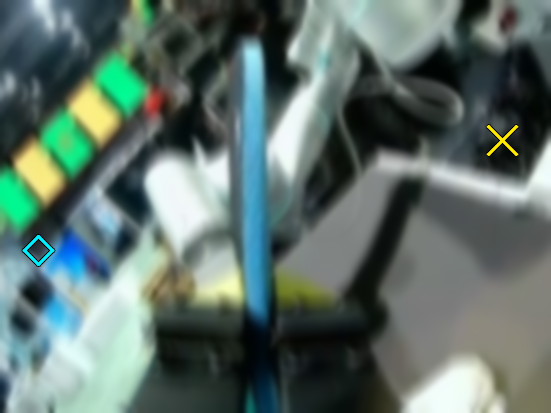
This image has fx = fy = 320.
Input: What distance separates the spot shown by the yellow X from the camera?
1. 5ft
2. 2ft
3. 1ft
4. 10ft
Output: 1
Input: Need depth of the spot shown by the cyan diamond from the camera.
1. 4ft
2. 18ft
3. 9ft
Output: 2
